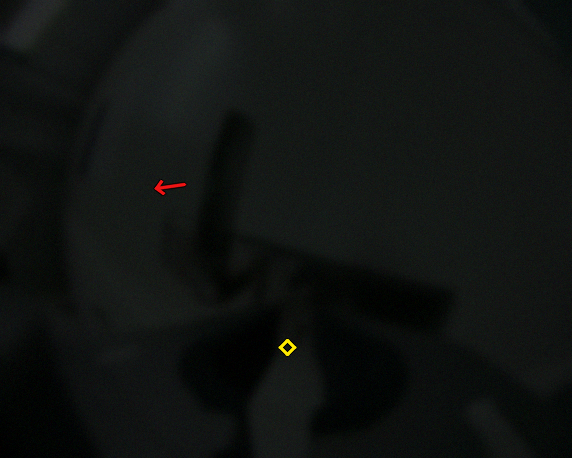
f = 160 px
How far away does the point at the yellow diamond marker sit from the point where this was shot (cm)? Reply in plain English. Its depth is about 14.8cm.
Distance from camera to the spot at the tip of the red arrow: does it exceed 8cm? yes
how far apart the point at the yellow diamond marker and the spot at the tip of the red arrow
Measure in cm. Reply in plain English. They're about 25.6cm apart.
